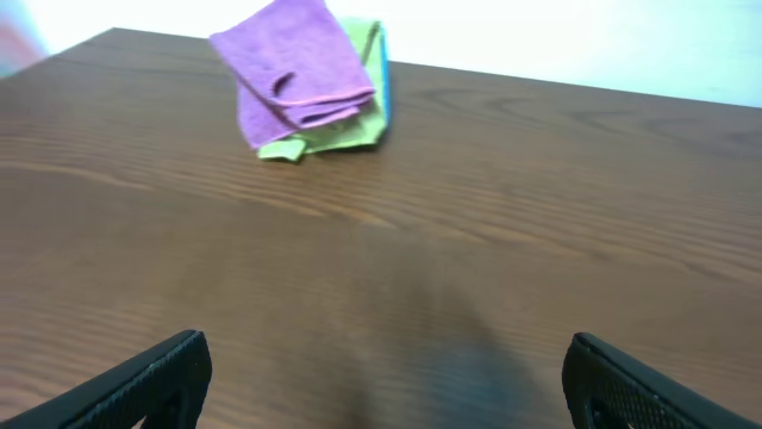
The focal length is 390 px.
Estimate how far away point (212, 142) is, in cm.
40.4
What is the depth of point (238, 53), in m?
0.36
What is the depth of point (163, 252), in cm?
29.5
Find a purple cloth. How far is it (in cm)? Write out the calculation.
Pixel: (287, 51)
Opposite edges: (236, 84), (351, 44)
Size in the image = √((351 - 236)² + (84 - 44)²) = 122 px
True size ≈ 11.0 cm
Depth = focal length · true size / size in the image = 390 · 11.0 / 122 = 35.2 cm
